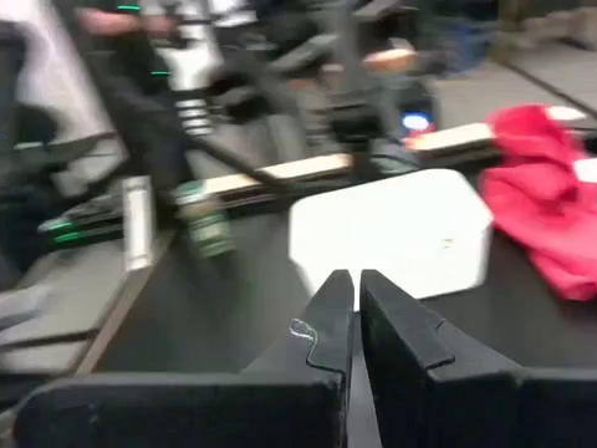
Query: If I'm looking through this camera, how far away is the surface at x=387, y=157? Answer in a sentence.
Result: In camera coordinates, the surface at x=387, y=157 has a depth of 25.6 inches.
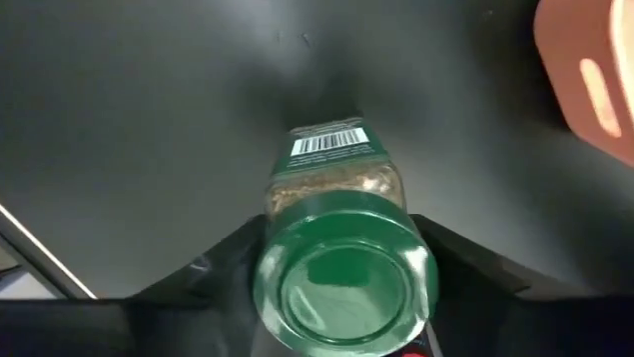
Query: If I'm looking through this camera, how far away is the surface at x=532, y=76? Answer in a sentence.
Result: In camera coordinates, the surface at x=532, y=76 has a depth of 6.2 inches.
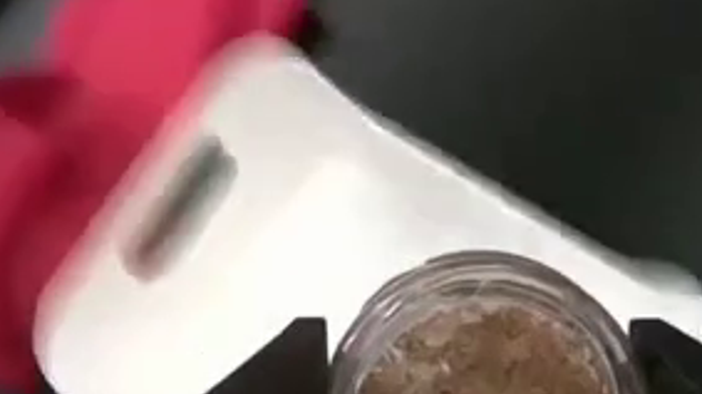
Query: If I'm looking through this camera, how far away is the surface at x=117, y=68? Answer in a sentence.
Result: In camera coordinates, the surface at x=117, y=68 has a depth of 16.0 inches.
